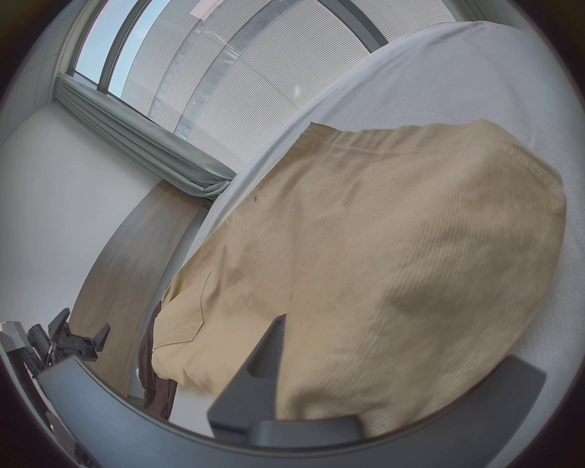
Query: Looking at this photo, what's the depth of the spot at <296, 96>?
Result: 80.1 centimeters
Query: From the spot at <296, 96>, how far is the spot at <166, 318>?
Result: 118.8 centimeters
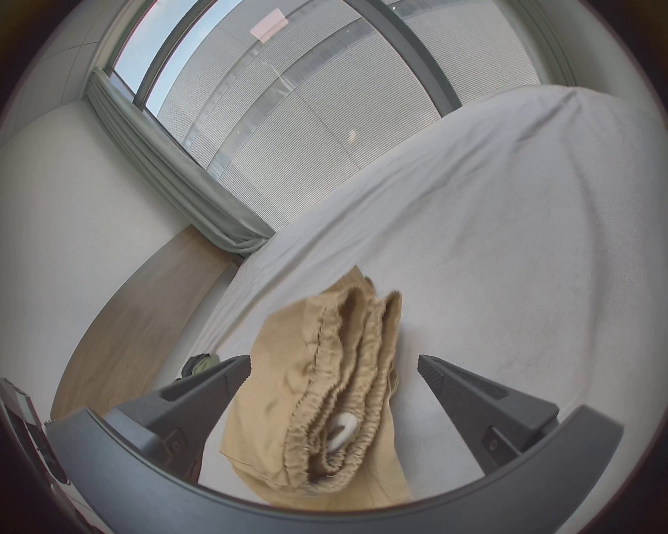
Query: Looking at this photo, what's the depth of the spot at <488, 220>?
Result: 16.1 centimeters
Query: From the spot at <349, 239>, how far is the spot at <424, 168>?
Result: 24.6 centimeters
